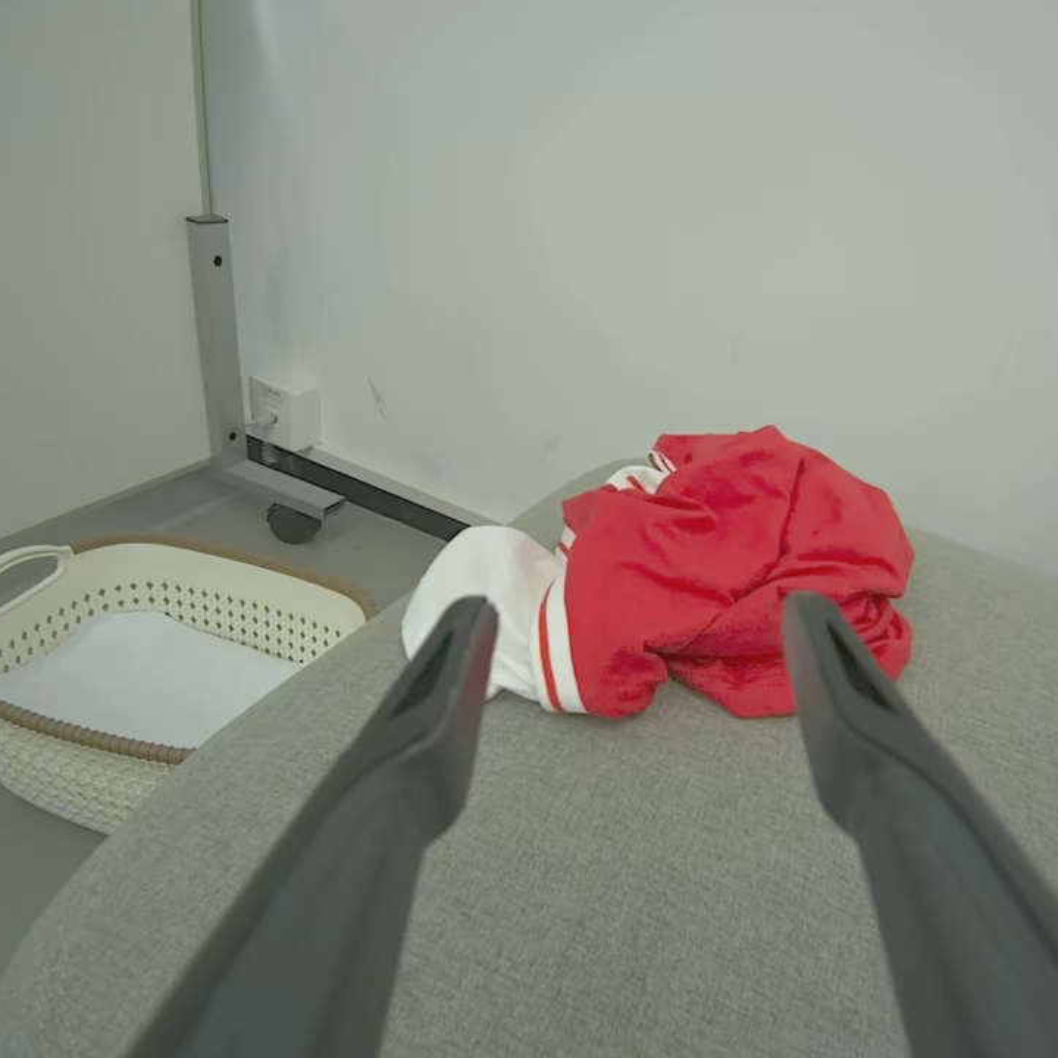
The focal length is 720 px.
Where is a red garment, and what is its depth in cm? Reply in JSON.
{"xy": [722, 531], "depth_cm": 32.7}
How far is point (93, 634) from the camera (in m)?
0.664
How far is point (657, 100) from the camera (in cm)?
70.3
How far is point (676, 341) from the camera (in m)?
0.791
